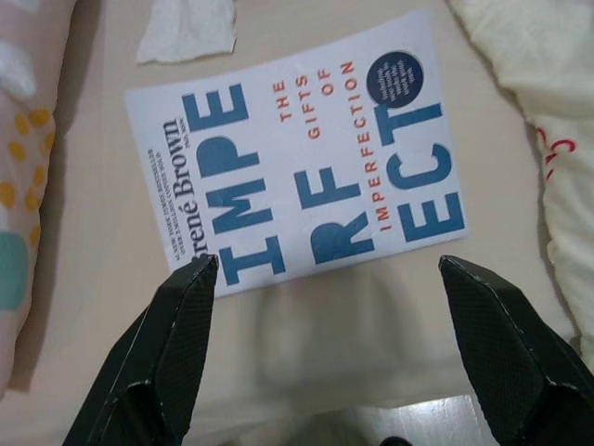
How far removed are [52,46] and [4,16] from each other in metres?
0.040

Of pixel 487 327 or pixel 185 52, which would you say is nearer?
pixel 487 327

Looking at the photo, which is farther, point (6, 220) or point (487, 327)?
point (6, 220)

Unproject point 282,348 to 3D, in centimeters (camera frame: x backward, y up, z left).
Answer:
(-25.0, -8.7, 1.1)

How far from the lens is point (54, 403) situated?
10.04 inches

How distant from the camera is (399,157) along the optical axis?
252 mm

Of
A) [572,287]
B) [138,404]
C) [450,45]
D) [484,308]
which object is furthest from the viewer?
[450,45]

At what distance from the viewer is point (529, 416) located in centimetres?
6.8

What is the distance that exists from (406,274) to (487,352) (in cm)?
17.6

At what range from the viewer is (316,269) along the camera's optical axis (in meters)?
0.255

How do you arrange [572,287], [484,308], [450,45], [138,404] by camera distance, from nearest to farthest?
[138,404], [484,308], [572,287], [450,45]

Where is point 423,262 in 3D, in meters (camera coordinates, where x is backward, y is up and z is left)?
(-0.259, -0.030, -0.085)

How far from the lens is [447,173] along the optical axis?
252 mm

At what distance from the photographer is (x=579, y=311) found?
0.239m

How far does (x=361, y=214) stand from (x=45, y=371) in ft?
0.799

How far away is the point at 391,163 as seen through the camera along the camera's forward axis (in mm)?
253

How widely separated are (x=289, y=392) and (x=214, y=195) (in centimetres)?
14.0

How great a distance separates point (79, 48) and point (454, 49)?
0.329 metres

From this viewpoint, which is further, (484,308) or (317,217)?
(317,217)

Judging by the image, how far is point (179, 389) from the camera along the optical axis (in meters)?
0.075

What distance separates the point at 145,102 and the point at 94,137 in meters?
0.094

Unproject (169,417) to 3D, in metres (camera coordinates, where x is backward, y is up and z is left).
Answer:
(-0.070, -0.037, 0.024)

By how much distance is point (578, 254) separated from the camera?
0.238 m
